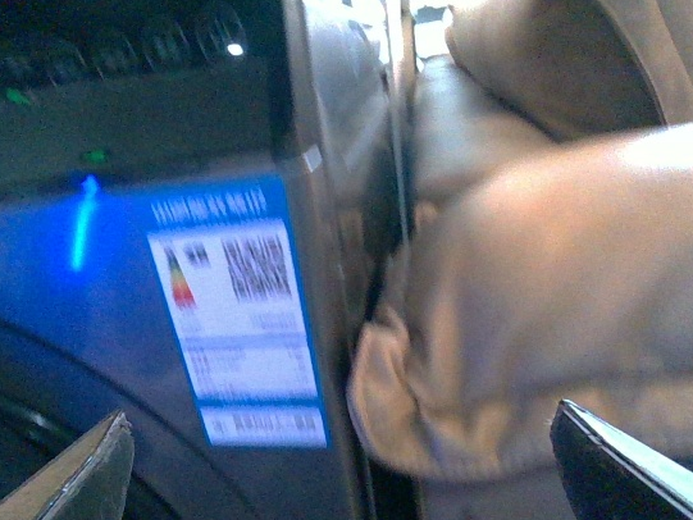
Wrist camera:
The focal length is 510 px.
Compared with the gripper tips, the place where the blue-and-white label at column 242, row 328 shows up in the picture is higher.
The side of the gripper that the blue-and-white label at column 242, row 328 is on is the left.
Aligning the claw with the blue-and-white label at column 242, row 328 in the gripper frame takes 28 millimeters to the left and 57 millimeters down.
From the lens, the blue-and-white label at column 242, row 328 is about 234 millimeters away.
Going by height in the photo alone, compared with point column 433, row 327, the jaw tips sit lower.
